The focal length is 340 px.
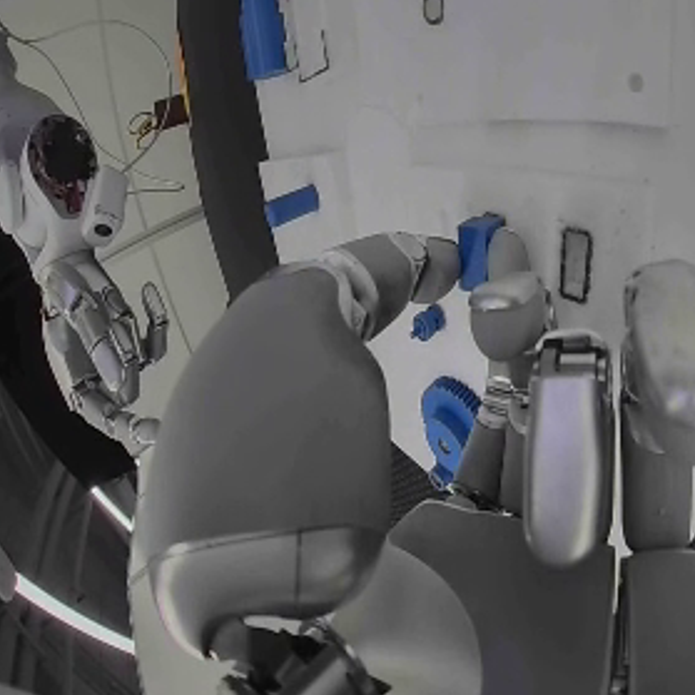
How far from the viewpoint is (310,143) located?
0.779 feet

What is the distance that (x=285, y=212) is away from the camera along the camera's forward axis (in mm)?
221

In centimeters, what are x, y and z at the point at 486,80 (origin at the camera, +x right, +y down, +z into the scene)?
(4.7, -7.8, 10.0)

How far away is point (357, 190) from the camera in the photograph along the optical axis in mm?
209

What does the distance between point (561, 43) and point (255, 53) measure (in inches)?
8.21

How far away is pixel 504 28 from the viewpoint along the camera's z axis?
3.35 inches

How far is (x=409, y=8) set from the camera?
0.116m

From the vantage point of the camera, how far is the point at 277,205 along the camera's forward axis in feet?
0.713

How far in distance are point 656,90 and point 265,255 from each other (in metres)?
0.465

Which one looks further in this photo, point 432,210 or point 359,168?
point 359,168

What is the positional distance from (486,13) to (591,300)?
0.305 feet

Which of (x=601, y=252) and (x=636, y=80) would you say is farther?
(x=601, y=252)

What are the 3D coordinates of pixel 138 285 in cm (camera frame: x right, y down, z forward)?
(-90.9, -18.8, 133.6)

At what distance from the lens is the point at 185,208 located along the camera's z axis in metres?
1.341

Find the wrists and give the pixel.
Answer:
(489, 459)

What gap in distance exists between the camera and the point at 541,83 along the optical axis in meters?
0.083

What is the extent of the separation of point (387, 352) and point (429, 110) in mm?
159

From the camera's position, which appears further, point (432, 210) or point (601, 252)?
point (432, 210)
